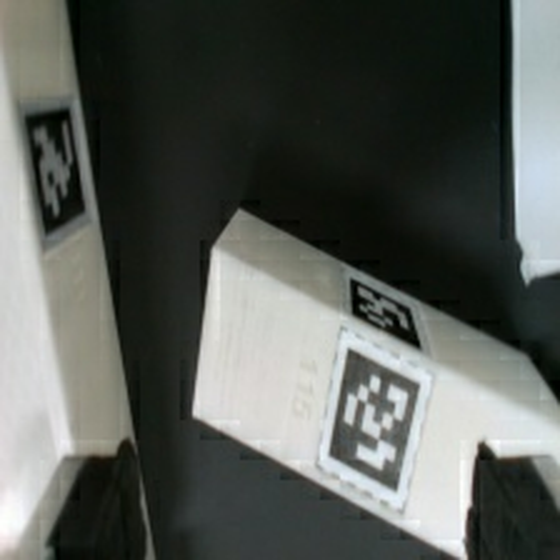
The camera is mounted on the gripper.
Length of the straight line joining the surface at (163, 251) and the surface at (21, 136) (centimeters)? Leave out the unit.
4.7
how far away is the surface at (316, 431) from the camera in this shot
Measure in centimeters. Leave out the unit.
11.2
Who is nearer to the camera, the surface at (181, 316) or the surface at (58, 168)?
surface at (58, 168)
